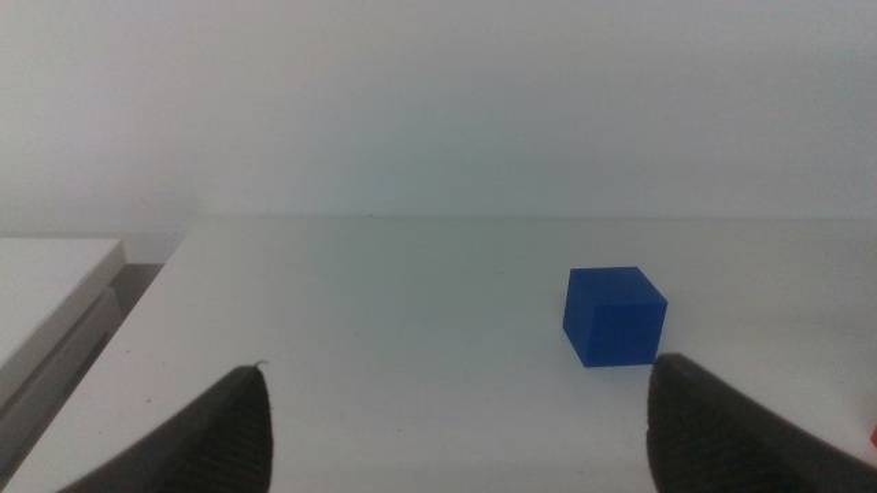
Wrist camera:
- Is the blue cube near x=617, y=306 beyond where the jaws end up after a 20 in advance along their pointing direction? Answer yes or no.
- no
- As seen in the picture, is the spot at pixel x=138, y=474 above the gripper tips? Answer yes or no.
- No.
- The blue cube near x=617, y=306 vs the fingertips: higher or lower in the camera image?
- The blue cube near x=617, y=306 is higher in the camera image.
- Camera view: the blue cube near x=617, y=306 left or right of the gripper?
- Right, no doubt.
